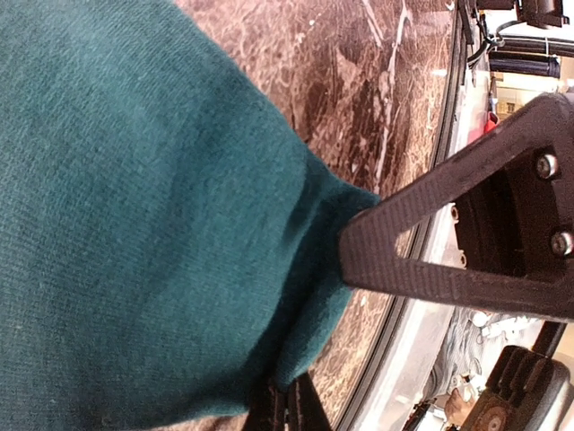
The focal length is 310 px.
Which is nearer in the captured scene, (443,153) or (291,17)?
(291,17)

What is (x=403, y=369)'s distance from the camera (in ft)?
0.880

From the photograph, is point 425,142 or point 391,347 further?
point 391,347

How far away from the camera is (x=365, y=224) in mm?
79

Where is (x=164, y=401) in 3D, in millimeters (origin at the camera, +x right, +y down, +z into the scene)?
(-27, 43, 60)

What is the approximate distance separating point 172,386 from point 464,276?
0.250 ft

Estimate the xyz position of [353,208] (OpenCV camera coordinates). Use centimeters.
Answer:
(2.4, -0.3, 9.8)

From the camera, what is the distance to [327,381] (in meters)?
0.137

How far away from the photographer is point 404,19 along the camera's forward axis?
0.450 feet

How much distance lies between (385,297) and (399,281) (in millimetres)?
111

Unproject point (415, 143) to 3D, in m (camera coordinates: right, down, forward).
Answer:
(0.082, -0.044, 0.170)

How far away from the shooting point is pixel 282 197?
78 mm

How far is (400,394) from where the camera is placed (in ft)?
1.024

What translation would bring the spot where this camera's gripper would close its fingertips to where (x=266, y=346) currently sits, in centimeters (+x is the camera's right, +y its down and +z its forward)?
(-0.6, -1.5, -0.7)

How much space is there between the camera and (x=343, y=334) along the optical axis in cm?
13.8

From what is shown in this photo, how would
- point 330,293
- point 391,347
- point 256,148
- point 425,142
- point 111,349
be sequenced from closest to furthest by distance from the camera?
point 111,349
point 256,148
point 330,293
point 425,142
point 391,347

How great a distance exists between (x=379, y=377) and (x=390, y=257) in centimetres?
18.8

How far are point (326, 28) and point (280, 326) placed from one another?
95 mm

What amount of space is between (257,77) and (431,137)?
0.568ft

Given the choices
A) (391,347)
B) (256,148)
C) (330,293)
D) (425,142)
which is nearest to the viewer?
(256,148)

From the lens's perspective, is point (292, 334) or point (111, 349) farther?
point (292, 334)

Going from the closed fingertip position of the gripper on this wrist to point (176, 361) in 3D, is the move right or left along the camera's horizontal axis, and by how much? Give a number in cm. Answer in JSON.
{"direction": "left", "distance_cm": 2.5}

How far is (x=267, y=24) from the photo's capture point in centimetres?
6.9

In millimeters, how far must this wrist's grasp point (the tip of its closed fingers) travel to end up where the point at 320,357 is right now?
39

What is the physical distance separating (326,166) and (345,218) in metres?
0.018

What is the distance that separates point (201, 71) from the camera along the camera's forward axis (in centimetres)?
5.5

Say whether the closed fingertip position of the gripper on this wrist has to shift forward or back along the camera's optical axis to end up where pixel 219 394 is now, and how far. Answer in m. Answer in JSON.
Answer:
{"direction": "back", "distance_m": 0.017}
